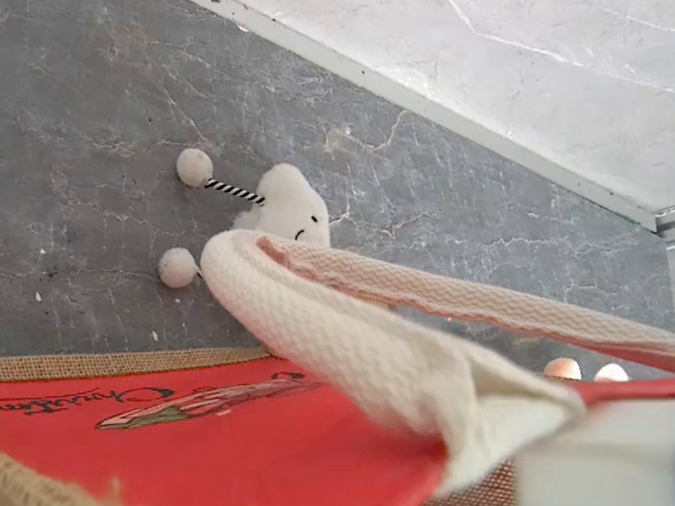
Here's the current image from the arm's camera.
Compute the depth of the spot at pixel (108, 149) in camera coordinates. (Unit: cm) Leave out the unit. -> 34
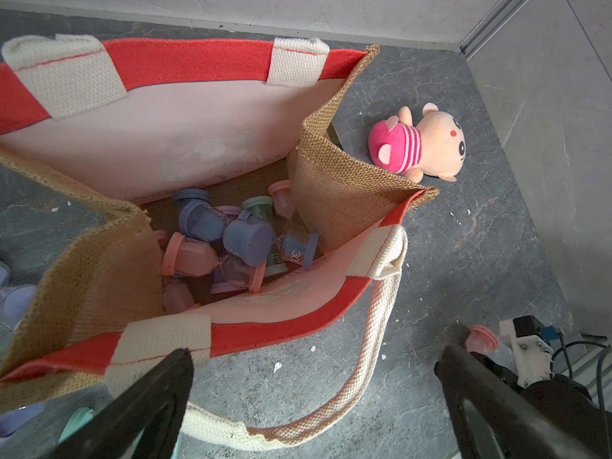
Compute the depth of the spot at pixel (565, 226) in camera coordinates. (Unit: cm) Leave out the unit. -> 55
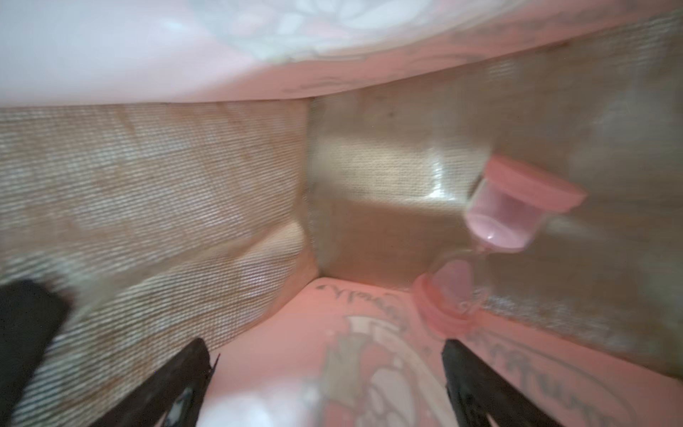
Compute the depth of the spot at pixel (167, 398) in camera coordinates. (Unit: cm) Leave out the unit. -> 7
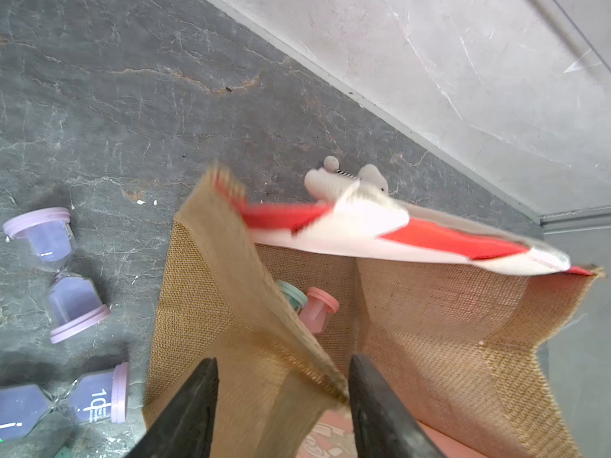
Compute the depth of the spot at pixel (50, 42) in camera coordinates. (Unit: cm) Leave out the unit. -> 25
